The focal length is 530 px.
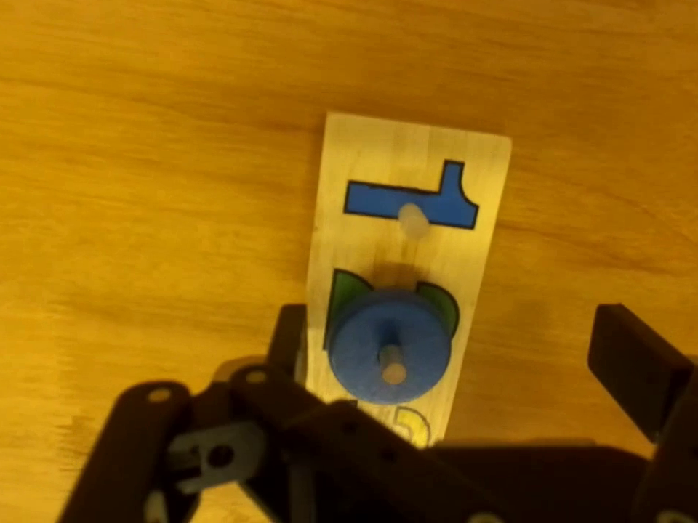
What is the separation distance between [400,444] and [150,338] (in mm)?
117

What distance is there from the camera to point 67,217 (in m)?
0.162

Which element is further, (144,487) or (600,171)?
(600,171)

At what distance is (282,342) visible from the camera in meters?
0.130

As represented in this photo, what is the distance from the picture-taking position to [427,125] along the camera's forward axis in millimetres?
156

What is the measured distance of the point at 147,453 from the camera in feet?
0.294

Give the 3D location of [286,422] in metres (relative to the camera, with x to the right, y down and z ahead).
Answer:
(-0.011, 0.029, 0.095)

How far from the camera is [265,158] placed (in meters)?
0.158

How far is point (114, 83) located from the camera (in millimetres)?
149

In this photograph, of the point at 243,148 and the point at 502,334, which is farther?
the point at 502,334

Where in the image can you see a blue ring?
[360,363]

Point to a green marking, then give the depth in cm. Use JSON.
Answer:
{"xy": [440, 301], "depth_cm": 17.3}

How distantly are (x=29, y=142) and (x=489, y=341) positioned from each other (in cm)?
15.5

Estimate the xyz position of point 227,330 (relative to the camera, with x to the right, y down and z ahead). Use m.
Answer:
(-0.040, 0.023, 0.177)

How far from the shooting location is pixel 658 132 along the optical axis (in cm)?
15.9

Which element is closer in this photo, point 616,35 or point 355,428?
point 355,428

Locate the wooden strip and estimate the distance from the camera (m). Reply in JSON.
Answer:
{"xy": [392, 146], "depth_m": 0.157}

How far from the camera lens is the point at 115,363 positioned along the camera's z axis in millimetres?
179

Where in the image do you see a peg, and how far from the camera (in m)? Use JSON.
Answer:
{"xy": [392, 373], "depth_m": 0.161}
